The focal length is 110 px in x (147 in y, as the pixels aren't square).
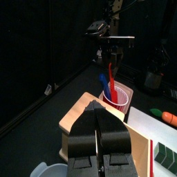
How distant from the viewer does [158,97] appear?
0.726 metres

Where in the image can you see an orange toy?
[166, 116]
